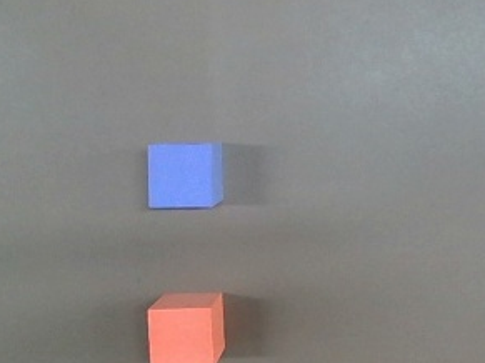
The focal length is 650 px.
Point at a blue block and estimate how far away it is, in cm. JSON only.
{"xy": [185, 172], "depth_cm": 60.4}
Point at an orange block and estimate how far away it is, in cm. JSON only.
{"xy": [185, 322], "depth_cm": 61.7}
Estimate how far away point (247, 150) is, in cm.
66.5
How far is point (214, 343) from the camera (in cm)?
62.4
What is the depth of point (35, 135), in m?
0.670
